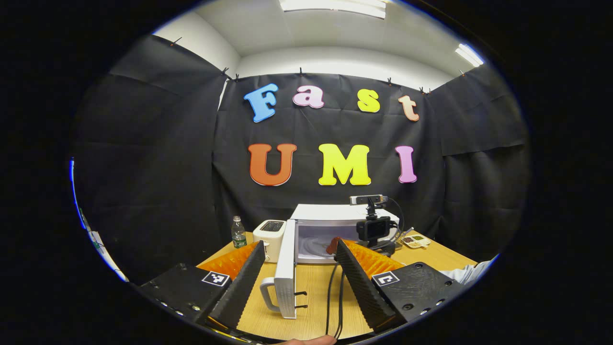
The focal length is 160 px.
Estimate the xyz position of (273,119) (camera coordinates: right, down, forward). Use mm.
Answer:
(-212, -421, 960)

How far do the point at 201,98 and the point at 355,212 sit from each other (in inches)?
47.72

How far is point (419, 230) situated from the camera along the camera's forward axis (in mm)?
840

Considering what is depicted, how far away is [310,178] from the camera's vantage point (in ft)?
3.010

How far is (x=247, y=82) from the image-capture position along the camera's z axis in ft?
3.241

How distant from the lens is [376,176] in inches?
35.53

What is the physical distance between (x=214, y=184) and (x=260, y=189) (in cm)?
35.0

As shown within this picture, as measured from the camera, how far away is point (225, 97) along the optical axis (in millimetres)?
957

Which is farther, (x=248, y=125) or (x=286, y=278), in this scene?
(x=248, y=125)

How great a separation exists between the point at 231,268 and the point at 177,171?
2.914 ft

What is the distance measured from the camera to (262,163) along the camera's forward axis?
932 millimetres

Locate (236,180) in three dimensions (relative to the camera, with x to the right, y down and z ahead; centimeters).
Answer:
(-44.4, 4.4, 92.5)

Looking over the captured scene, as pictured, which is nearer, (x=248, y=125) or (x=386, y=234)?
(x=386, y=234)

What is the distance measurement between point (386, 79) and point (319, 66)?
632mm

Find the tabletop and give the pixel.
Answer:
(316, 302)

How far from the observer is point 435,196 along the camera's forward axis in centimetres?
83.4

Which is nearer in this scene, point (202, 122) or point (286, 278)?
point (286, 278)

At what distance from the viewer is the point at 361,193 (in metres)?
0.895
